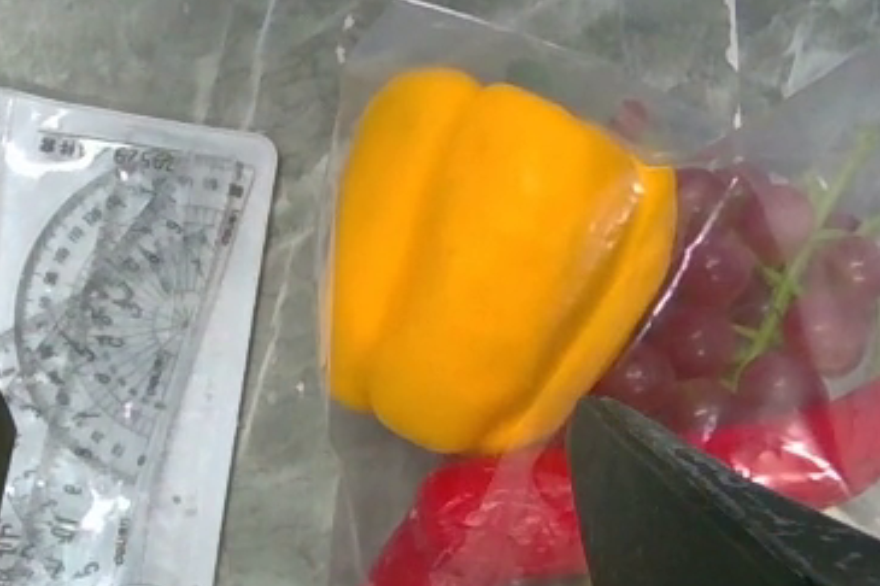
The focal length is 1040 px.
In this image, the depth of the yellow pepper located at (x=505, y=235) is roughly 8.2 in.
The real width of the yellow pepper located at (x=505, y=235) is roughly 2.8 in.
